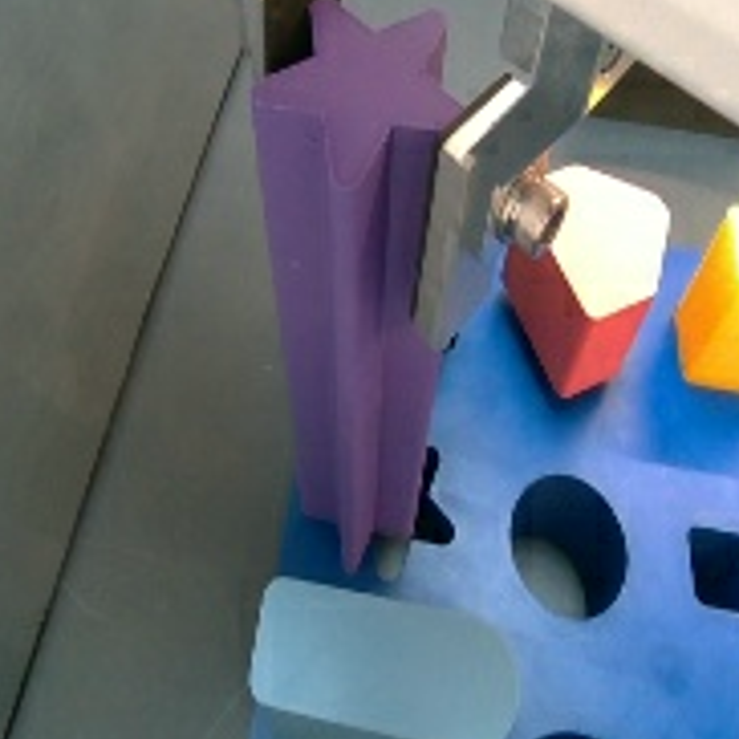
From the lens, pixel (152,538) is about two hundred ninety-three millimetres away.
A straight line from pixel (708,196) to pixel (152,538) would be three hundred forty-six millimetres long.
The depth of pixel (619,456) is two hundred sixty-one millimetres.
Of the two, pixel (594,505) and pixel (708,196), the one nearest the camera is pixel (594,505).
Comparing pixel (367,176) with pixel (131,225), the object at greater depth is pixel (131,225).
